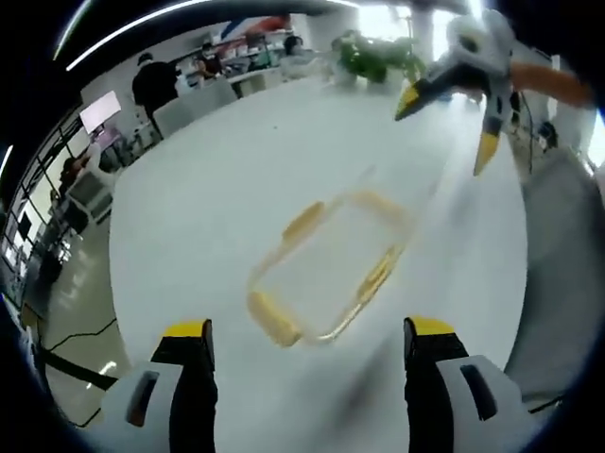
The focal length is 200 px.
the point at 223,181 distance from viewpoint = 33.7cm.
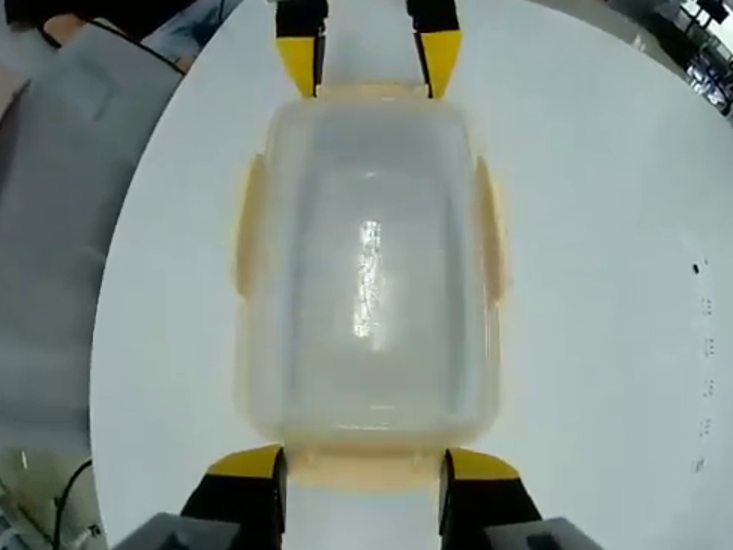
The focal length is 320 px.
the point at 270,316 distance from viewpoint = 19.8cm.
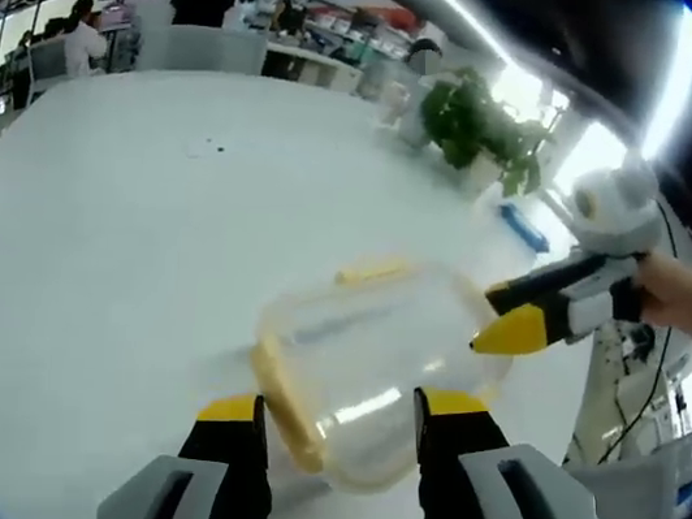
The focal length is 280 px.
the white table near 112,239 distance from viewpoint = 17.9cm.
